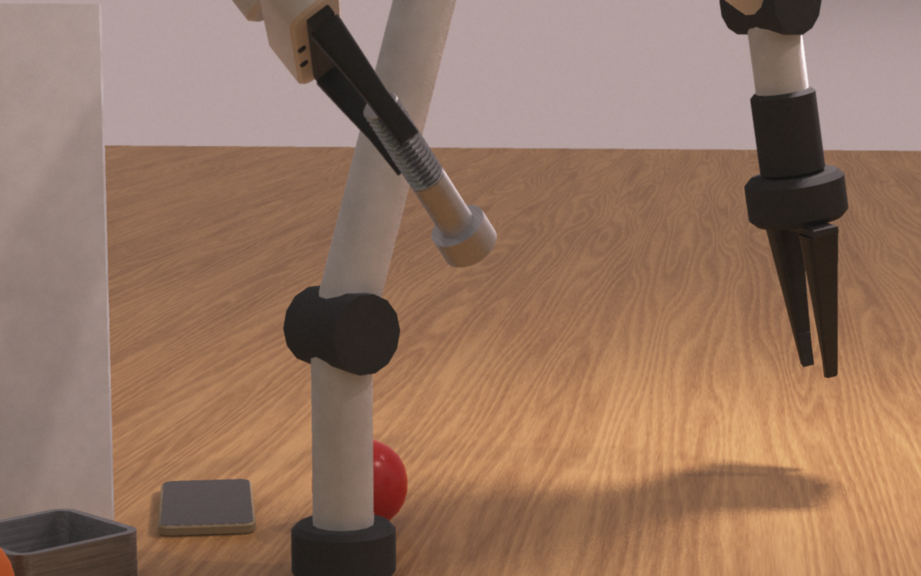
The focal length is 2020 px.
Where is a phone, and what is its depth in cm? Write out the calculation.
Pixel: (206, 507)
Endpoints: (159, 509), (253, 506)
Size in the image = √((253 − 159)² + (509 − 506)²) = 94 px
Actual size ≈ 6.9 cm
Distance from the camera = focal length × actual size / size in the image = 2020 × 6.9 / 94 = 148.3 cm
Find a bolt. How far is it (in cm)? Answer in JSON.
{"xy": [439, 197], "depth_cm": 105.4}
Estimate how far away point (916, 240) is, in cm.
332.9
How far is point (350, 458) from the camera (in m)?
1.306
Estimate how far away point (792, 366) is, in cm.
212.7
